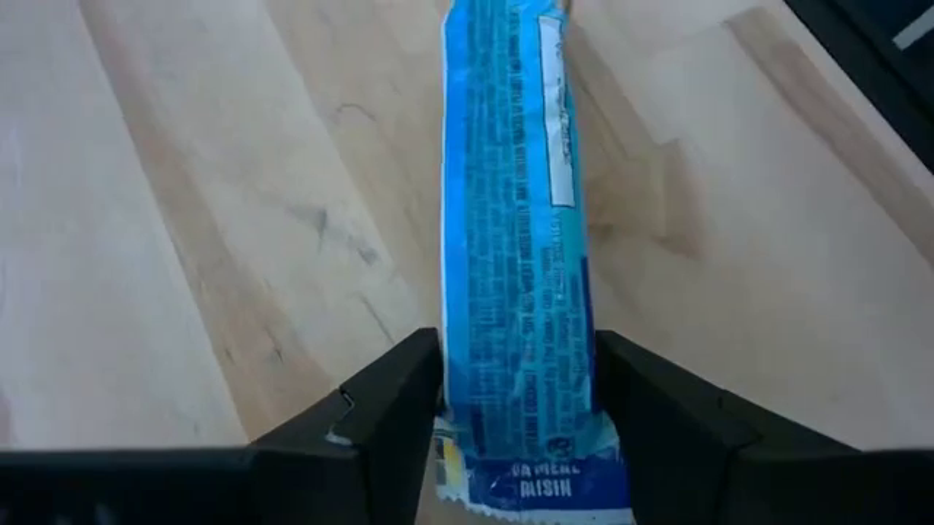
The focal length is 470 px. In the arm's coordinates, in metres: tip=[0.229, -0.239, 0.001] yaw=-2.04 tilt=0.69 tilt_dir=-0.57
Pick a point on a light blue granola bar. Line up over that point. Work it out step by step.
Light blue granola bar: at (510, 219)
Spot straight below the gripper: (514, 349)
Offset right in the picture ≈ -0.004 m
Offset up in the picture ≈ 0.023 m
Picture right, in the arm's axes = (cos(yaw), sin(yaw)) = (cos(-2.04), sin(-2.04)) = (-0.452, -0.892)
Picture up, in the arm's axes = (-sin(yaw), cos(yaw)) = (0.892, -0.452)
Move = offset right · picture right + offset up · picture up = -0.004 · (-0.452, -0.892) + 0.023 · (0.892, -0.452) = (0.022, -0.007) m
New position = tip + move = (0.229, -0.239) + (0.022, -0.007) = (0.251, -0.246) m
Length of the move = √(0.022² + (-0.007)²) = 0.023 m
Already lined up (within 0.02 m)? 0.023 ≥ 0.02, so no
